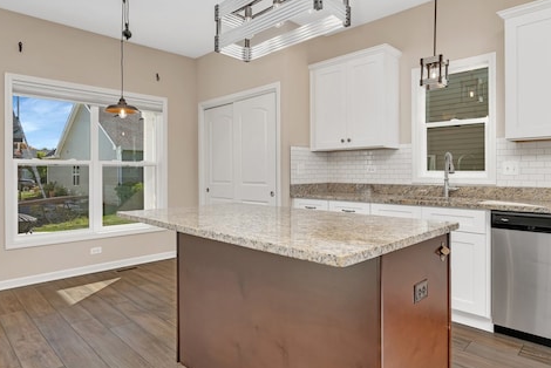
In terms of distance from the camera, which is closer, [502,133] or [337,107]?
[502,133]

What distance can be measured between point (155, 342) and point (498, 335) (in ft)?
8.02

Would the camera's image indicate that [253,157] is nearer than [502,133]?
No

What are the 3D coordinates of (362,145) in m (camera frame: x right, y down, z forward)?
(0.91, -0.39, 3.78)

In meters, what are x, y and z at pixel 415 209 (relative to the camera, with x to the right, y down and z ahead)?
(1.16, 0.21, 3.01)

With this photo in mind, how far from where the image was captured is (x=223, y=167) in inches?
197

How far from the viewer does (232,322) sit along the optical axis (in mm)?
1938

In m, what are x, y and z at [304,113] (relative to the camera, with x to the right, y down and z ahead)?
(0.34, -0.83, 4.28)

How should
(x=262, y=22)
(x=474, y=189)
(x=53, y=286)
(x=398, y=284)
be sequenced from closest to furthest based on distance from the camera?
(x=398, y=284)
(x=262, y=22)
(x=474, y=189)
(x=53, y=286)

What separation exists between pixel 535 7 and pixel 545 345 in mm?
2361

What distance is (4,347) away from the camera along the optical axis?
8.54 ft

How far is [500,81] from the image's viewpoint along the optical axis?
3.06 metres

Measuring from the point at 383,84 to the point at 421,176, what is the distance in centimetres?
98

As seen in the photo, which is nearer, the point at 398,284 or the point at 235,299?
the point at 398,284

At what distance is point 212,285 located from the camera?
2.06 metres

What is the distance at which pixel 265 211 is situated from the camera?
2253mm

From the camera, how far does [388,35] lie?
381 centimetres

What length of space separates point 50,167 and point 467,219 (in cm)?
427

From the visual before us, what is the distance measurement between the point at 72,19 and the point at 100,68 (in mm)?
599

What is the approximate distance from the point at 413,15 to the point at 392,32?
0.26 metres

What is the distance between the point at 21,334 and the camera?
2795 millimetres

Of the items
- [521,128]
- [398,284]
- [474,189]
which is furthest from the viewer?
[474,189]

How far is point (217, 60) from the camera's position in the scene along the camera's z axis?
16.3 ft
